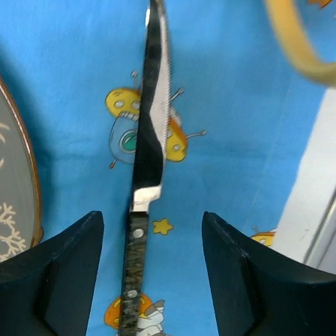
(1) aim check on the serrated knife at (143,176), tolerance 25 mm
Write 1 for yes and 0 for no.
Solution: 1
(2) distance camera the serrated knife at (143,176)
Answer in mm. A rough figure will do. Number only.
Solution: 155
